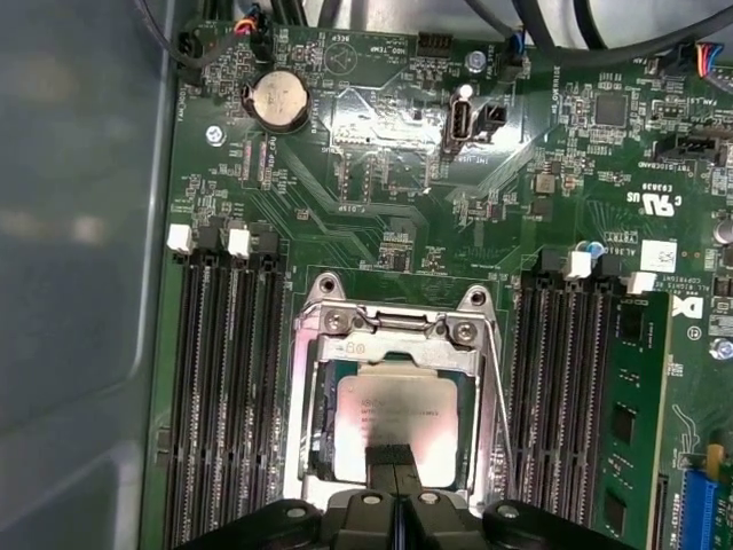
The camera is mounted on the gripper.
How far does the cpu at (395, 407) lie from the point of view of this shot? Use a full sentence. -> The camera depth at the cpu at (395, 407) is 16 centimeters.
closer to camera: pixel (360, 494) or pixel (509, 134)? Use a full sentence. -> Of pixel (360, 494) and pixel (509, 134), nearest the camera position is pixel (360, 494).
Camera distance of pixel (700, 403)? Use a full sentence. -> The camera is separated from pixel (700, 403) by 17 centimeters.
